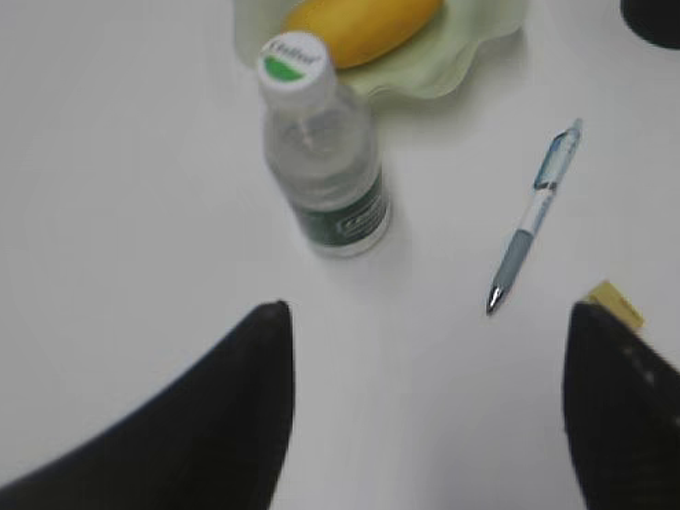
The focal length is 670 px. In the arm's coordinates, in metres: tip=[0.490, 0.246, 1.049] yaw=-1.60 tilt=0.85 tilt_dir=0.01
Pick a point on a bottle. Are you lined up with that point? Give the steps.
Bottle: pixel (322, 153)
Going straight down, the gripper lands at: (437, 474)
Gap right in the picture: about -0.054 m
Gap up in the picture: about 0.132 m
Picture right, in the arm's axes = (cos(yaw), sin(yaw)) = (cos(-1.60), sin(-1.60)) = (-0.029, -1.000)
Picture up, in the arm's axes = (-sin(yaw), cos(yaw)) = (1.000, -0.029)
Move = gap right * picture right + gap up * picture up = -0.054 * (-0.029, -1.000) + 0.132 * (1.000, -0.029) = (0.134, 0.050) m
New position = tip + move = (0.490, 0.246) + (0.134, 0.050) = (0.624, 0.296) m
Distance to move = sqrt(0.134^2 + 0.050^2) = 0.143 m
Lined up (within 0.02 m)? 0.143 >= 0.02, so no
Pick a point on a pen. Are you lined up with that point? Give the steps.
Pen: pixel (563, 146)
Going straight down, the gripper lands at: (437, 474)
Gap right in the picture: about 0.085 m
Gap up in the picture: about 0.198 m
Picture right, in the arm's axes = (cos(yaw), sin(yaw)) = (cos(-1.60), sin(-1.60)) = (-0.029, -1.000)
Picture up, in the arm's axes = (-sin(yaw), cos(yaw)) = (1.000, -0.029)
Move = gap right * picture right + gap up * picture up = 0.085 * (-0.029, -1.000) + 0.198 * (1.000, -0.029) = (0.196, -0.091) m
New position = tip + move = (0.490, 0.246) + (0.196, -0.091) = (0.686, 0.155) m
Distance to move = sqrt(0.196^2 + (-0.091)^2) = 0.216 m
Lined up (within 0.02 m)? 0.216 >= 0.02, so no
